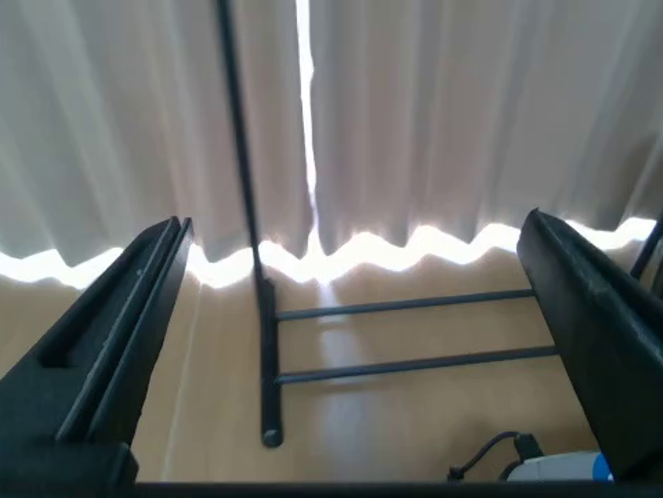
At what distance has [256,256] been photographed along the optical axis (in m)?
0.78

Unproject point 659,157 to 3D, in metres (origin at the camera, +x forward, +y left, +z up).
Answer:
(1.077, -0.770, 0.216)

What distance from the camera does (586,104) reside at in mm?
968

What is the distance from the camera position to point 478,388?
0.89m

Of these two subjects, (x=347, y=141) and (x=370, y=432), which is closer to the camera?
(x=370, y=432)

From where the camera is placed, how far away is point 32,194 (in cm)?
100.5

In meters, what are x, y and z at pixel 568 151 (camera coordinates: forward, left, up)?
(1.040, -0.538, 0.222)

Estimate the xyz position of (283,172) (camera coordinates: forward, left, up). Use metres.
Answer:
(1.012, 0.106, 0.173)

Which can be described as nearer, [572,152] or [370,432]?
[370,432]

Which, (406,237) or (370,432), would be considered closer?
(370,432)

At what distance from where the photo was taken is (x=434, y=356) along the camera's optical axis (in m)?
0.95

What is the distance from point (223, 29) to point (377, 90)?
45.9 centimetres

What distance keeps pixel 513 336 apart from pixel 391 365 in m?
0.28

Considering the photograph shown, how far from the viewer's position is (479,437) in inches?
32.07

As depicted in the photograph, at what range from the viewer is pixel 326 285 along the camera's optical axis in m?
1.12

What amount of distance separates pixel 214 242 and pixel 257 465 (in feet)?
1.75

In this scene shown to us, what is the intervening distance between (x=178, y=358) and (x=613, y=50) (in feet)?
3.52

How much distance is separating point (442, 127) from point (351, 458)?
0.70 meters

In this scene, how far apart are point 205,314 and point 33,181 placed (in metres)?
0.48

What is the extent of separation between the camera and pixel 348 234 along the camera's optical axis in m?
1.16

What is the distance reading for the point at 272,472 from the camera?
2.522 ft
